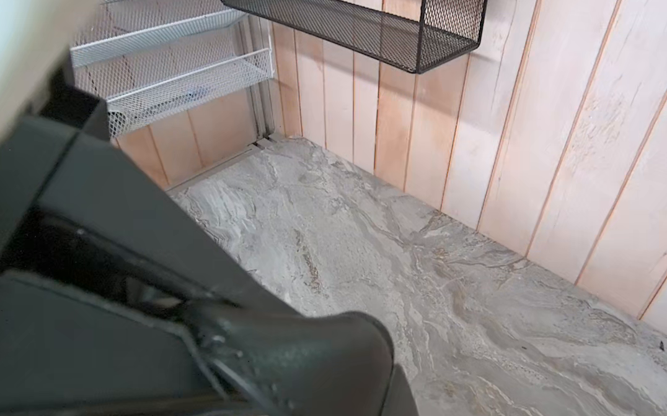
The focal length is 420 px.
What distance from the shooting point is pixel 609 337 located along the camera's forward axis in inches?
17.47

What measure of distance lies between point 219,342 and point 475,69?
0.51 meters

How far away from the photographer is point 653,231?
423 millimetres

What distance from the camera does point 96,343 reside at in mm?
74

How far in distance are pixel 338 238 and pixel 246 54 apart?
34.2 cm

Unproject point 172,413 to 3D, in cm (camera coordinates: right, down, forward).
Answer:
(-4.1, 5.0, 10.8)

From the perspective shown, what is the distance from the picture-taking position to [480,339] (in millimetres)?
457

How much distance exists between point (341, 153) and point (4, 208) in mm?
704

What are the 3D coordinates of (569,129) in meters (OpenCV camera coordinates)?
(0.267, -0.082, 0.452)

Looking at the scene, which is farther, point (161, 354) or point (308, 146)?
point (308, 146)

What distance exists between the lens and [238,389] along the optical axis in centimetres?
7.9

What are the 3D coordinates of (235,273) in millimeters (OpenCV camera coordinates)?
(-23, 15, 98)

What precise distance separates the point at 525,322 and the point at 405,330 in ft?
0.47

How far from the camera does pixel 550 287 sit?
50.4cm

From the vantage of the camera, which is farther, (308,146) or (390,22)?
(308,146)

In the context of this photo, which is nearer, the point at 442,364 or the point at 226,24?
the point at 442,364

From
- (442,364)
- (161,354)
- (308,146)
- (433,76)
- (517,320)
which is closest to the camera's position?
(161,354)

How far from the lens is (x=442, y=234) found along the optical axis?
23.46 inches

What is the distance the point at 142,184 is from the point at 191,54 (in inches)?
25.78

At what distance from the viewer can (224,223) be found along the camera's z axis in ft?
2.14

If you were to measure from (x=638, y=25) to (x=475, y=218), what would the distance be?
293mm

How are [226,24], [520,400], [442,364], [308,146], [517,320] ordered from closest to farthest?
[520,400]
[442,364]
[517,320]
[226,24]
[308,146]

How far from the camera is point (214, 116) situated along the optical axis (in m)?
0.79
